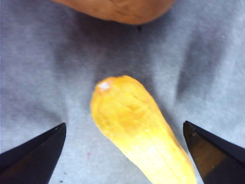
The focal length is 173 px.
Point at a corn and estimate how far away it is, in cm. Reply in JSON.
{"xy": [137, 130], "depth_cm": 10.4}
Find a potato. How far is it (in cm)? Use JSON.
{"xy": [118, 9], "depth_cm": 8.3}
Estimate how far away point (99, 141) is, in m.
0.150
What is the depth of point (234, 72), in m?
0.165
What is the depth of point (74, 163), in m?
0.149
